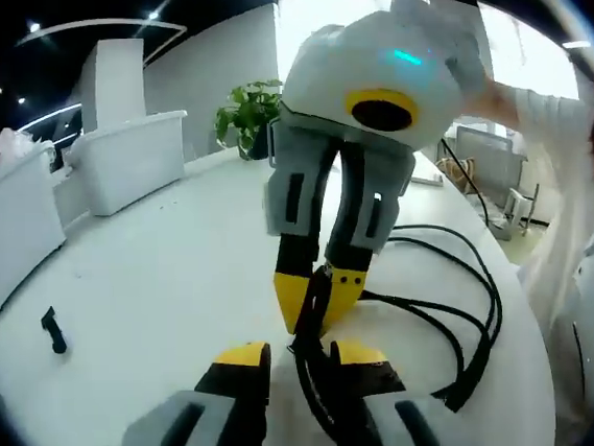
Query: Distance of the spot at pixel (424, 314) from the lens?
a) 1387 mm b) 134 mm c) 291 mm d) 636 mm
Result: b
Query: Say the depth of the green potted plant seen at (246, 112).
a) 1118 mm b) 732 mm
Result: b
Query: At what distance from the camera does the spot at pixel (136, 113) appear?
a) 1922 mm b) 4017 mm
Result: a
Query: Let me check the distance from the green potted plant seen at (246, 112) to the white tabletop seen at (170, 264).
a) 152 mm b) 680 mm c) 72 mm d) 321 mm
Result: b
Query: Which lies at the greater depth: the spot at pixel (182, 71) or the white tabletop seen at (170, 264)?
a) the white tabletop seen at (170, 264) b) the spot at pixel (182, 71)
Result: b
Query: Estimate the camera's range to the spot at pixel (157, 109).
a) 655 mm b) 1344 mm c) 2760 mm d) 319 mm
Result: c
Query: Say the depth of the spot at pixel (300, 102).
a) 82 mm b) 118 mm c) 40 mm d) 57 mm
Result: a
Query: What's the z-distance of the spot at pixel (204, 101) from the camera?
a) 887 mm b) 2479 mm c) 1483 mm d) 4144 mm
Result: b
